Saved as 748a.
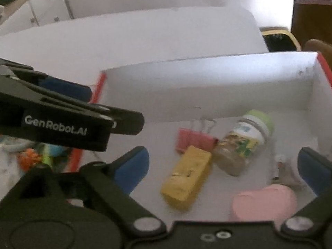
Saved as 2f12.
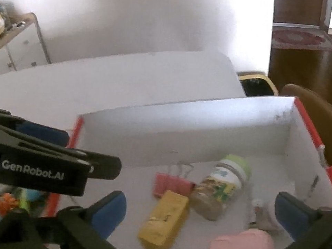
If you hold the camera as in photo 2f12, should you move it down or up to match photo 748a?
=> Down
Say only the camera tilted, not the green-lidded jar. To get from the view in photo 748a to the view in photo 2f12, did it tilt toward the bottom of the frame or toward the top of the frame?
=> Toward the top of the frame
